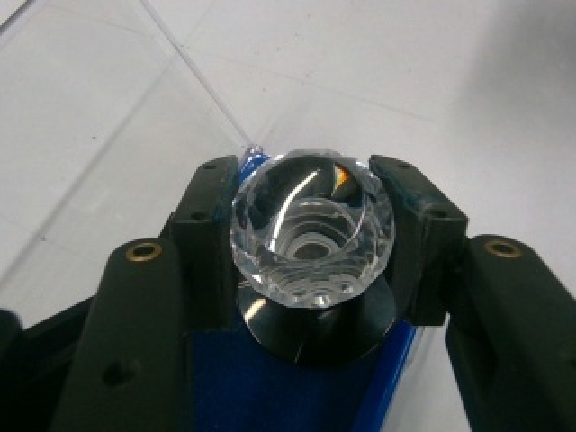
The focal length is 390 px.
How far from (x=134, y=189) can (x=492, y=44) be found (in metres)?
0.186

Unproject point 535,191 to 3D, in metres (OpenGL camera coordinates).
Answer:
(0.101, 0.010, -0.159)

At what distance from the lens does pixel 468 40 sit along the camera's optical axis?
0.194 m

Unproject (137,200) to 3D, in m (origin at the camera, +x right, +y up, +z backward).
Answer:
(-0.067, 0.007, -0.172)

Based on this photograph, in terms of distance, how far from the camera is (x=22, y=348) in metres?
0.060

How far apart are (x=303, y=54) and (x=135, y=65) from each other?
88 millimetres

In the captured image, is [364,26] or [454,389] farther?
[364,26]

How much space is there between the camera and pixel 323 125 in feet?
0.592

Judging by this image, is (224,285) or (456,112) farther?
(456,112)

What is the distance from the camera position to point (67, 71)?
20.8cm

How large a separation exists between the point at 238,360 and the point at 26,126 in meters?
0.162

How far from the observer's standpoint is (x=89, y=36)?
217 mm

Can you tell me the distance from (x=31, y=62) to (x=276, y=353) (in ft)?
0.698

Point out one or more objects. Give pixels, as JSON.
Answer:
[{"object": "clear faceted crystal knob", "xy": [312, 238]}]

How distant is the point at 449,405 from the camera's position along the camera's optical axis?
131 mm

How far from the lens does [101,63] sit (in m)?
0.208

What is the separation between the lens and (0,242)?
169 mm

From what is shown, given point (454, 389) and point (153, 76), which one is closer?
point (454, 389)
